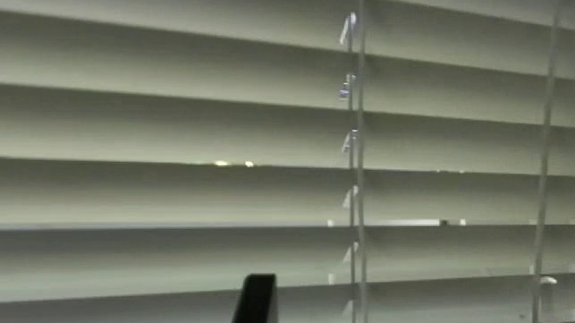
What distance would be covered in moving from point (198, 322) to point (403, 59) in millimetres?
135

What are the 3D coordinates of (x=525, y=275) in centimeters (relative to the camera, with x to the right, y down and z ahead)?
(10.9, 5.2, 29.1)

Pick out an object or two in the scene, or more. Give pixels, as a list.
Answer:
- blind (186,131)
- thin cord (544,168)

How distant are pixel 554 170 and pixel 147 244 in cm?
18.4

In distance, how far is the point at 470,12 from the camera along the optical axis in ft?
0.952

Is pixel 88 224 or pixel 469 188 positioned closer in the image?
pixel 88 224

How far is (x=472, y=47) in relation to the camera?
290 millimetres

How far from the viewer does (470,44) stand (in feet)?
0.950

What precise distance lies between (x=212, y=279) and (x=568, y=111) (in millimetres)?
178

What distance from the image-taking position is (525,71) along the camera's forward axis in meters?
0.295

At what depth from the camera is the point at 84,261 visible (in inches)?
8.82

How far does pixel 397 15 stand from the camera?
27.5 centimetres

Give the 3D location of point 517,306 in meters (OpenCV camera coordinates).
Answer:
(0.105, 0.066, 0.290)

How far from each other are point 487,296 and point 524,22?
125mm

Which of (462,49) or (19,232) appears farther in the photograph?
(462,49)

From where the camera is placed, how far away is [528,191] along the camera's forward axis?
293 mm

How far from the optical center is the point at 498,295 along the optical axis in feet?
0.942

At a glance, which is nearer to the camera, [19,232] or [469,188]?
[19,232]
